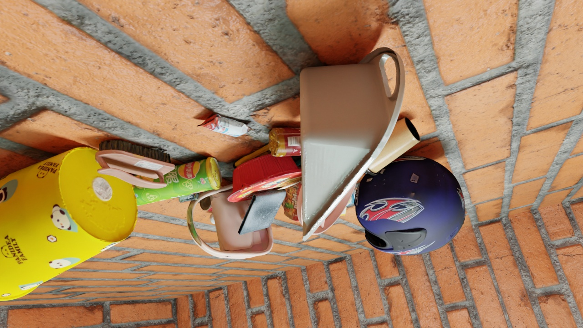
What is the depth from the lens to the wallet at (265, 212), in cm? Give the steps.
Opposite edges: (238, 233), (285, 190)
Physical size parallel to the image plane ≈ 14.9 cm
Apparent size = √((285 − 238)² + (233 − 190)²) = 64 px
Focal length ≈ 420 px
Depth = focal length × physical size ÷ apparent size = 420 × 14.9 ÷ 64 = 97.8 cm
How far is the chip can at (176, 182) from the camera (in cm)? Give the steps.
Opposite edges: (133, 190), (220, 171)
Physical size parallel to the image plane ≈ 19.1 cm
Apparent size = √((220 − 133)² + (190 − 171)²) = 89 px
Depth = focal length × physical size ÷ apparent size = 420 × 19.1 ÷ 89 = 90.1 cm
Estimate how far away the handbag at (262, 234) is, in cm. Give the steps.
Opposite edges: (187, 226), (270, 226)
Physical size parallel to the image plane ≈ 19.9 cm
Apparent size = 270 − 187 = 83 px
Depth = focal length × physical size ÷ apparent size = 420 × 19.9 ÷ 83 = 100.7 cm
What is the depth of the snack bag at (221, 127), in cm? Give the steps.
Opposite edges: (198, 126), (250, 128)
Physical size parallel to the image plane ≈ 9.5 cm
Apparent size = √((250 − 198)² + (128 − 126)²) = 52 px
Depth = focal length × physical size ÷ apparent size = 420 × 9.5 ÷ 52 = 76.7 cm
